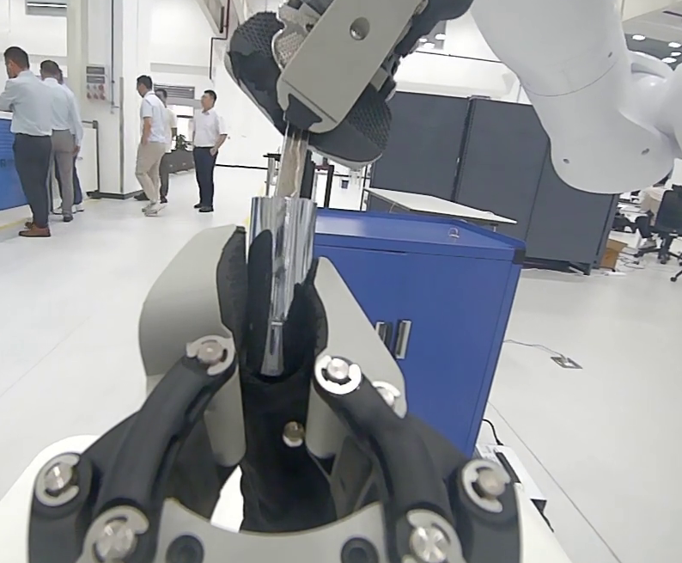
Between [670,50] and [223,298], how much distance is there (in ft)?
29.749

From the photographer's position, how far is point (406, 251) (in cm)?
105.0

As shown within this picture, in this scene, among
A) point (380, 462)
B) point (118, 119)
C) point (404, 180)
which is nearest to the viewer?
point (380, 462)

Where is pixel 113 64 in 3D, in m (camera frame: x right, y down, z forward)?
(-2.722, -2.641, 4.479)

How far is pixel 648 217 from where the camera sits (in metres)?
5.348

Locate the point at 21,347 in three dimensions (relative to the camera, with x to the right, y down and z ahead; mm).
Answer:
(-1479, 314, 1694)

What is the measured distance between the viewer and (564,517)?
54.97 inches

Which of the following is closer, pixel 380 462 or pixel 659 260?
pixel 380 462

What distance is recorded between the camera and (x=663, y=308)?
3.717 meters

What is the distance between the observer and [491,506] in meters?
0.075

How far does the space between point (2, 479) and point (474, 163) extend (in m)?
4.081

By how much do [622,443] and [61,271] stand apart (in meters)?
3.365

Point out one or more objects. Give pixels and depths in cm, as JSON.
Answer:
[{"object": "key", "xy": [291, 164], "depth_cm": 12.3}, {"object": "lock", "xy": [284, 245], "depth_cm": 11.1}, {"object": "blue cabinet", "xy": [429, 315], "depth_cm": 111.4}]

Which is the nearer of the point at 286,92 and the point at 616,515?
the point at 286,92

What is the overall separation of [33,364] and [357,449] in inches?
80.26

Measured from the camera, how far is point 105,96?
4620mm

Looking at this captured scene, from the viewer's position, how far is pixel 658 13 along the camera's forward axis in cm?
599.0

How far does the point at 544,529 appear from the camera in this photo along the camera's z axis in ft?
1.616
